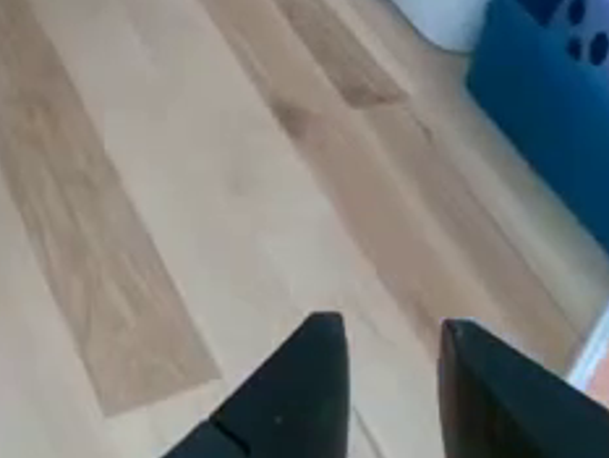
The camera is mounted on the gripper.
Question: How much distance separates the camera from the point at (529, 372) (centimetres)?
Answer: 8.7cm

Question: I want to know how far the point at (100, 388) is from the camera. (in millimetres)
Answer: 308mm

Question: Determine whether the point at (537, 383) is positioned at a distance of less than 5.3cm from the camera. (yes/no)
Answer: no

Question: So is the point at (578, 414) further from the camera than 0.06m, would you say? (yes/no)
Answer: yes

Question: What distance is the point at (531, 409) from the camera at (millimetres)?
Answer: 78mm

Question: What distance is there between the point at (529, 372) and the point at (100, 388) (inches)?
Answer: 9.6in

